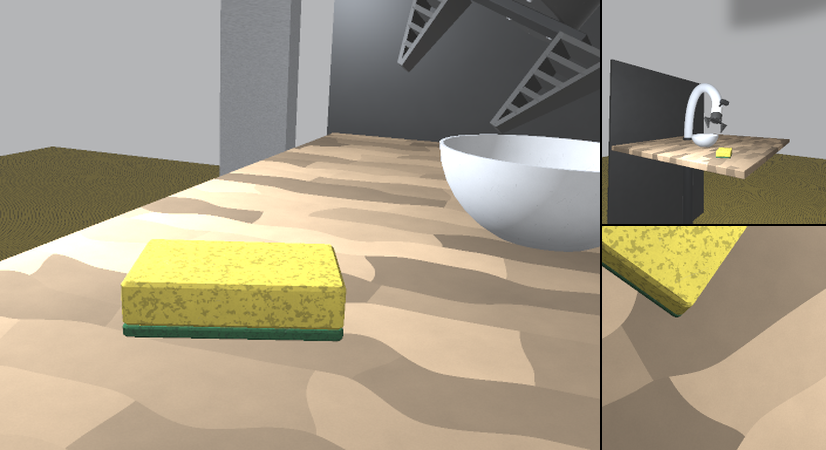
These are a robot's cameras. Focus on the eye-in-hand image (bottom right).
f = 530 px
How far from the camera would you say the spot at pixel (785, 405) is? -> 28.7 cm.
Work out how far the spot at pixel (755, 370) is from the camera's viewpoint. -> 28.5 cm.
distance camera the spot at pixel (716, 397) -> 27.8 cm.
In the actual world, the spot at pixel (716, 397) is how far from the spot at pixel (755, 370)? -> 2.7 cm.
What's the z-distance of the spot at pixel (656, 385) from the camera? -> 27.0 cm.
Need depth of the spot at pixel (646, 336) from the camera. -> 27.3 cm.
